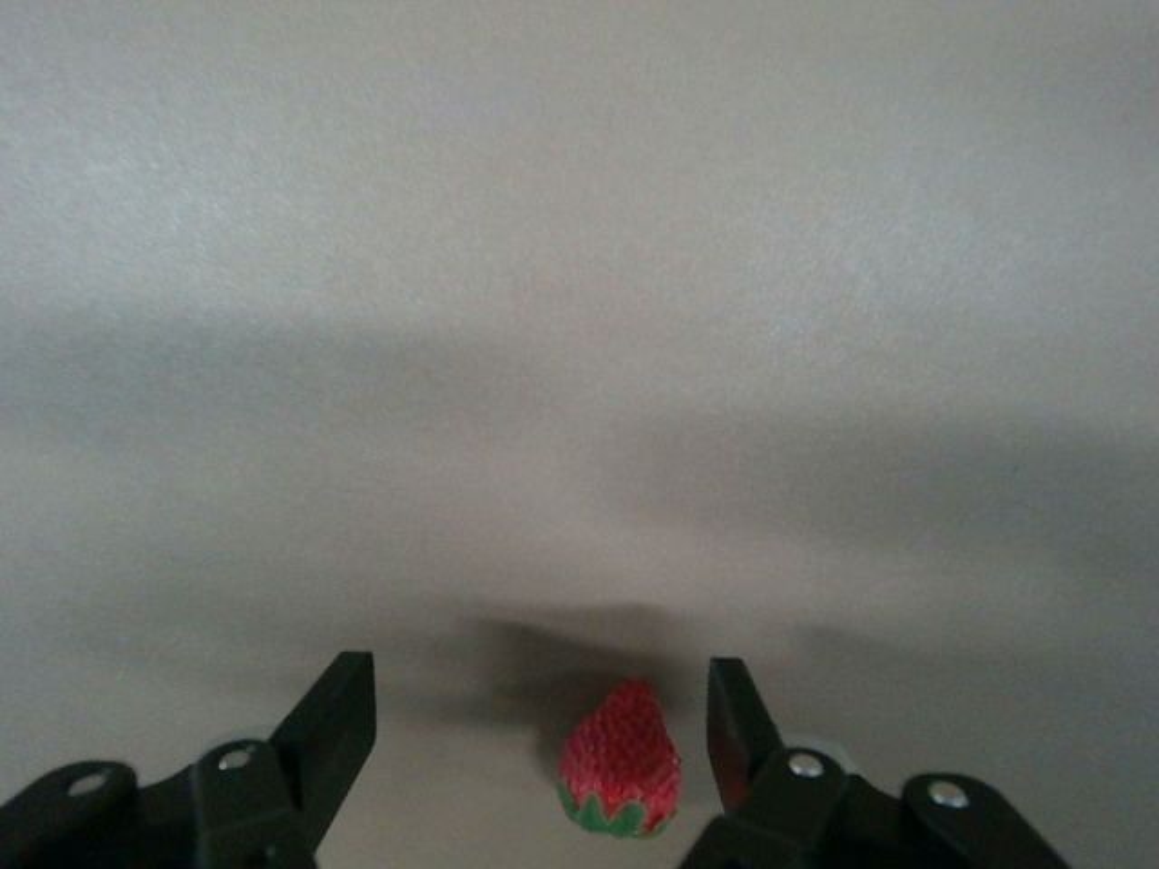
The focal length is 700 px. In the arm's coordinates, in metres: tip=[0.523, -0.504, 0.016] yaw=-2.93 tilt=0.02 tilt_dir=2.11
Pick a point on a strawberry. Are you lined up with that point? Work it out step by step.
Strawberry: pixel (622, 761)
Where the gripper would land: (545, 672)
Error right in the picture ~ 0.019 m
Error up in the picture ~ -0.012 m
Picture right, in the arm's axes = (cos(yaw), sin(yaw)) = (cos(-2.93), sin(-2.93)) = (-0.978, -0.210)
Picture up, in the arm's axes = (-sin(yaw), cos(yaw)) = (0.210, -0.978)
Move = error right * picture right + error up * picture up = 0.019 * (-0.978, -0.210) + (-0.012) * (0.210, -0.978) = (-0.021, 0.008) m
New position = tip + move = (0.523, -0.504) + (-0.021, 0.008) = (0.502, -0.496) m
Distance to move = sqrt((-0.021)**2 + 0.008**2) = 0.022 m
Lined up (within 0.02 m)? 0.022 >= 0.02, so no
